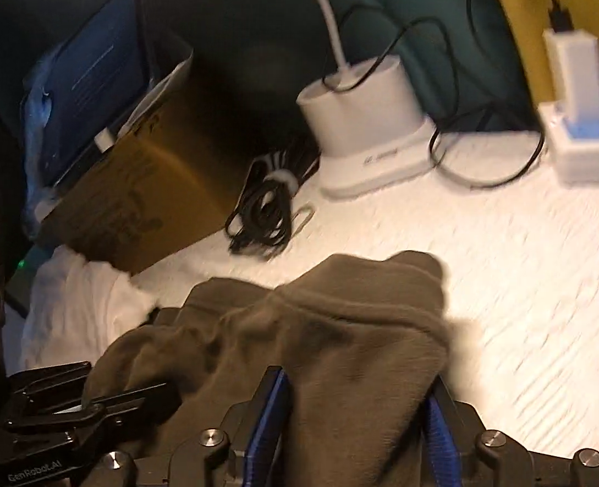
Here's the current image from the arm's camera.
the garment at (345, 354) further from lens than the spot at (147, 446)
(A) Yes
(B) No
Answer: B
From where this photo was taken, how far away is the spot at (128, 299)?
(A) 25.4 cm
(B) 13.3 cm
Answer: A
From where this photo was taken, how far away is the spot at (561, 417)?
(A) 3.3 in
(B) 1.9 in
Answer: A
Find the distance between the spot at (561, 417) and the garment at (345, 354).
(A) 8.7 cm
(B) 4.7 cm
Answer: A
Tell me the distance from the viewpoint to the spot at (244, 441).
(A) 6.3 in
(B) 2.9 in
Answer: B
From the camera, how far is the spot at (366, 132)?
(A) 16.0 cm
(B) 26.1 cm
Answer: B
